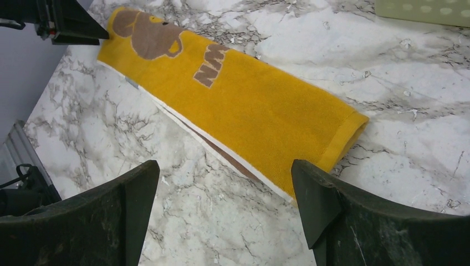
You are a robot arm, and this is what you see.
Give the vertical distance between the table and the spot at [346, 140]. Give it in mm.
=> 17mm
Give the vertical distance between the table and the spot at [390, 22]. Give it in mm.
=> 0mm
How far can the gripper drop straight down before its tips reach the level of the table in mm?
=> 132mm
